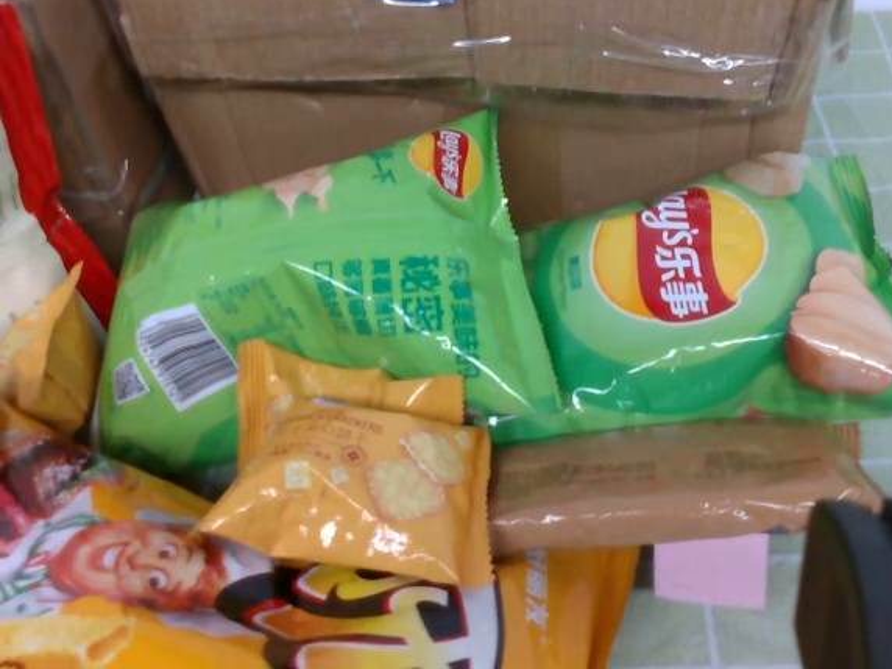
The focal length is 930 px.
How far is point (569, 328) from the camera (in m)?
0.347
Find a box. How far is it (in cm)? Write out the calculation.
Location: (671, 10)
Edge pixels: (117, 14), (825, 14)
Size in the image = 825 − 117 = 708 px
Real size ≈ 27.5 cm
Depth = focal length × real size / size in the image = 930 × 27.5 / 708 = 36.1 cm
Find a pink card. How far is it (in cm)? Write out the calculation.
Location: (708, 571)
Edge pixels: (655, 572), (766, 572)
Size in the image = 766 − 655 = 111 px
Real size ≈ 3.5 cm
Depth = focal length × real size / size in the image = 930 × 3.5 / 111 = 29.3 cm
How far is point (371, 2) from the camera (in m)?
0.356
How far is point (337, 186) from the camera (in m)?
0.352
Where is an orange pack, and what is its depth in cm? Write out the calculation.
Location: (348, 485)
Edge pixels: (243, 470), (485, 507)
Size in the image = √((485 − 243)² + (507 − 470)²) = 245 px
Real size ≈ 7.6 cm
Depth = focal length × real size / size in the image = 930 × 7.6 / 245 = 28.8 cm
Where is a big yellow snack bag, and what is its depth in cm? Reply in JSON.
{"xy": [50, 350], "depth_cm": 36.1}
